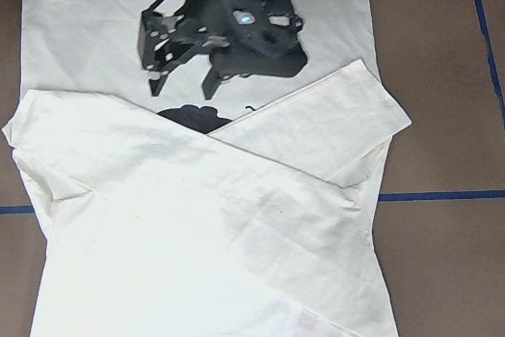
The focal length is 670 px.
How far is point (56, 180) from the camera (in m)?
0.84
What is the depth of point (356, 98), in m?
0.90
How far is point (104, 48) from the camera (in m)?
0.91
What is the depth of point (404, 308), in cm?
78.6
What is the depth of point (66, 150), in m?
0.85
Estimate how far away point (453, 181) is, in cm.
85.8
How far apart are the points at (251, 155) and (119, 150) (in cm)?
16.9
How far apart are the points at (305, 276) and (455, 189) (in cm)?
22.9
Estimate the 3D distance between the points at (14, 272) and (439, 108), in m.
0.58
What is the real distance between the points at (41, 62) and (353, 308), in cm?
51.4
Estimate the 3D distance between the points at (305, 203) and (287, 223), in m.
0.04
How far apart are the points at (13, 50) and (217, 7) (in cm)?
44.6
